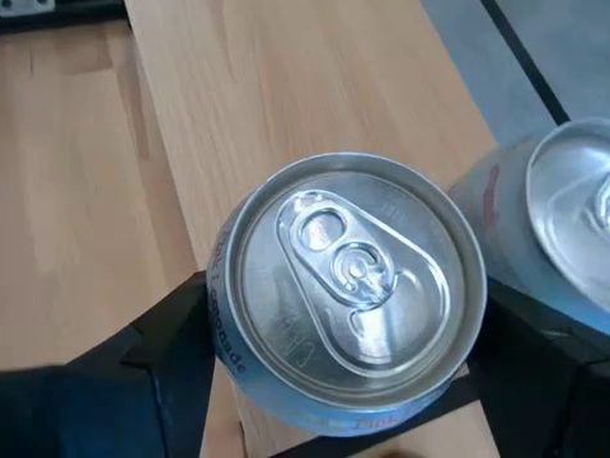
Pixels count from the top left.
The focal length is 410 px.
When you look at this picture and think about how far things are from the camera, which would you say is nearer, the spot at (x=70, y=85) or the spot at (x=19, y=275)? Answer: the spot at (x=19, y=275)
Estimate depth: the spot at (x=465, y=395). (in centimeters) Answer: ~17.3 cm
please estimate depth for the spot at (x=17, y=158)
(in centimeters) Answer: ~35.3 cm
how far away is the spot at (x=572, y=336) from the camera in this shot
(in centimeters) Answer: ~7.4 cm
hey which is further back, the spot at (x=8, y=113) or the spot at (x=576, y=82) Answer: the spot at (x=576, y=82)
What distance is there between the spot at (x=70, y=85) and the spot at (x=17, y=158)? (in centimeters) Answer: ~8.6 cm
